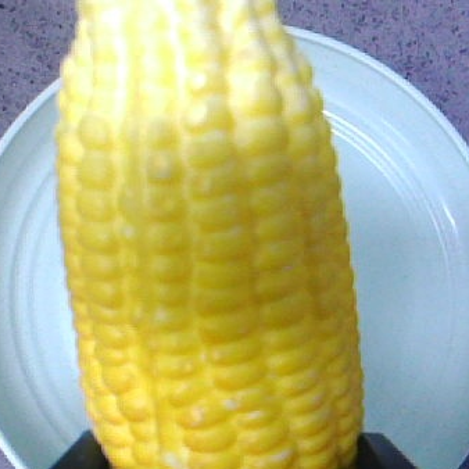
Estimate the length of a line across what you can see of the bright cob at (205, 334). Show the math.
Actual span ≈ 4.1 cm
Endpoints: (80, 350), (355, 315)
Span in the image = sqrt((355 - 80)^2 + (350 - 315)^2) = 277 px
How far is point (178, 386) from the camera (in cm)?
9.3
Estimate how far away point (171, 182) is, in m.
0.086
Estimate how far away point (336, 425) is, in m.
0.103
